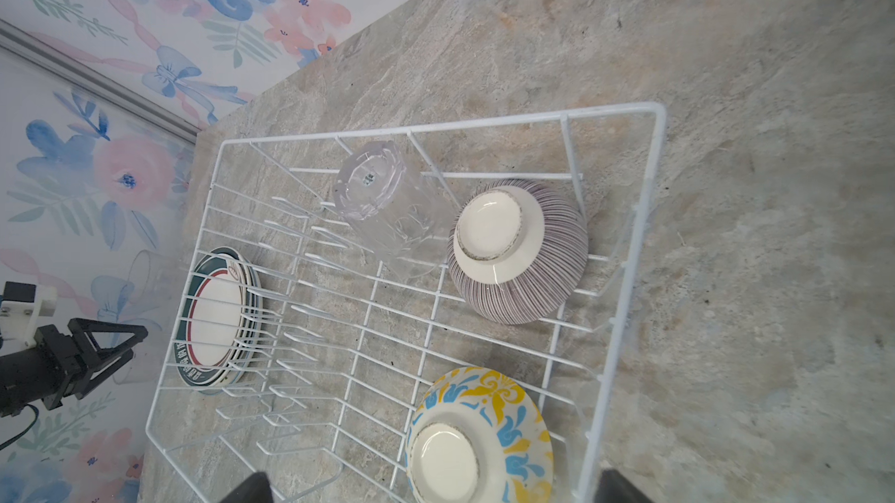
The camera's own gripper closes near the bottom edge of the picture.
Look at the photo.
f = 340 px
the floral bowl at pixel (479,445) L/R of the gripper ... right
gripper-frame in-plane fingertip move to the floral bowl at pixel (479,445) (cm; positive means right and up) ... (3.1, -9.3)
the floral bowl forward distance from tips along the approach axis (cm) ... 9.6
